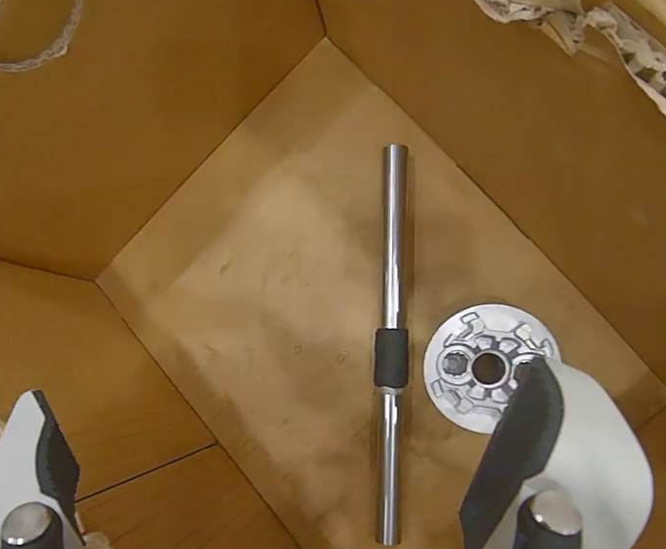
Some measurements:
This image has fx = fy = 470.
Determine the distance from point (459, 490) to the rod @ (388, 337).
9.8 centimetres
Now determine: point (616, 338) or point (100, 27), which is farther from the camera?
point (616, 338)
the rod @ (388, 337) further than 60 centimetres from cam
no
